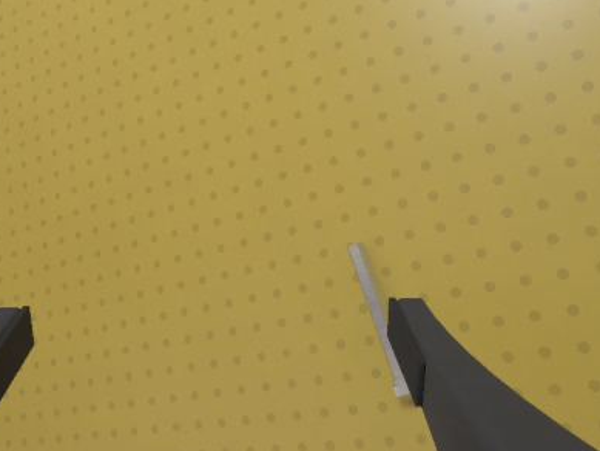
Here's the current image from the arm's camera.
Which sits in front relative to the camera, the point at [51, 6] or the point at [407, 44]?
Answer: point at [407, 44]
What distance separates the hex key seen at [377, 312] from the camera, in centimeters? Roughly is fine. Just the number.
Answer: 21
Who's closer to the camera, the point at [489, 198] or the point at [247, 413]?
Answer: point at [489, 198]
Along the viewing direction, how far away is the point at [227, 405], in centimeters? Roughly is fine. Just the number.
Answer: 24
